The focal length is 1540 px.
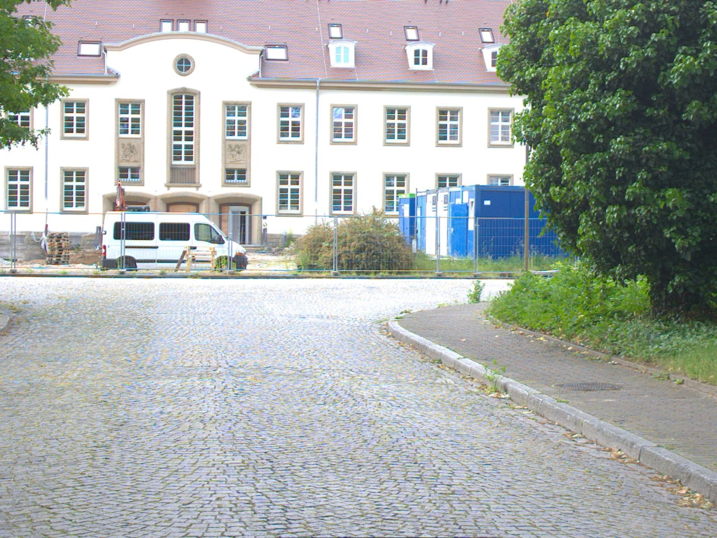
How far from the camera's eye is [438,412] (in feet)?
45.5

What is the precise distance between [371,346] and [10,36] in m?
8.72

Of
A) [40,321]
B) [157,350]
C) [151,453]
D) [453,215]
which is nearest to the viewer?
[151,453]

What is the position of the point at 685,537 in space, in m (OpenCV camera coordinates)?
(1.79, 1.46, 8.39)

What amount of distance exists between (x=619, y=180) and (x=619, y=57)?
1485 mm

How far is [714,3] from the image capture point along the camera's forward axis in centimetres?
1783

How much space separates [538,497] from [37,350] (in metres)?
12.9

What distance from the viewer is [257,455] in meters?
10.6

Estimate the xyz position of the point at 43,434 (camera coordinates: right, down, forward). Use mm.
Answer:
(-2499, 1300, 12202)

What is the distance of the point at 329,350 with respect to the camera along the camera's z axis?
20345 millimetres

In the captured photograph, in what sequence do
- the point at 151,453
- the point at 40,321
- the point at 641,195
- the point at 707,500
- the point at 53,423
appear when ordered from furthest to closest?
1. the point at 40,321
2. the point at 641,195
3. the point at 53,423
4. the point at 151,453
5. the point at 707,500

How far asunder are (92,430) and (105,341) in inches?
397

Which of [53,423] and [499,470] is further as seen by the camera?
[53,423]

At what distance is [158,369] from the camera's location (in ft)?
56.6

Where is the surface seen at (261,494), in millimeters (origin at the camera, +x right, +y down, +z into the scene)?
(-575, 1329, 9137)

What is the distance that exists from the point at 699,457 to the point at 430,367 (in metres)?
7.86

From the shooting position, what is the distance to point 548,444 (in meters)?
11.9

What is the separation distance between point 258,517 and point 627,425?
516cm

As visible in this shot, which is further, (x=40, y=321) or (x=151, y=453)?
(x=40, y=321)

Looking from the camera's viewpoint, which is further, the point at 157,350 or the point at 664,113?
the point at 157,350

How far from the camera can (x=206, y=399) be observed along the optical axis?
1427 cm

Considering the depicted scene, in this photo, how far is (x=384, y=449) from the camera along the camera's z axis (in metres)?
11.1

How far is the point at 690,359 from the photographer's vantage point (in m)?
16.4
